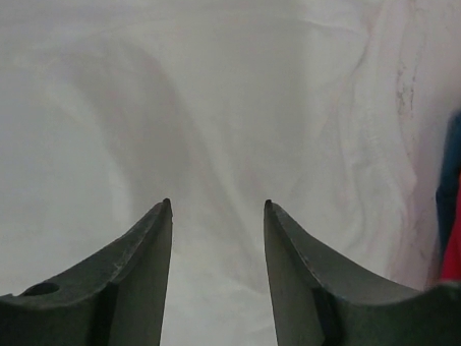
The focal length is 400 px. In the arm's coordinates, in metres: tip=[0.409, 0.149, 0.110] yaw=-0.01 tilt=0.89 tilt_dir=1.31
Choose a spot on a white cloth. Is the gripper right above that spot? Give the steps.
White cloth: pixel (103, 64)
Where the gripper would land: (171, 190)
Error right in the picture: about -0.039 m
Error up in the picture: about 0.072 m
Picture right, in the arm's axes = (cos(yaw), sin(yaw)) = (cos(-0.01), sin(-0.01)) = (1.000, -0.010)
Picture up, in the arm's axes = (-sin(yaw), cos(yaw)) = (0.010, 1.000)
Move = error right * picture right + error up * picture up = -0.039 * (1.000, -0.010) + 0.072 * (0.010, 1.000) = (-0.038, 0.072) m
New position = tip + move = (0.409, 0.149) + (-0.038, 0.072) = (0.371, 0.221) m
Length of the move = sqrt((-0.038)^2 + 0.072^2) = 0.081 m
Lined up (within 0.02 m)? 0.081 >= 0.02, so no
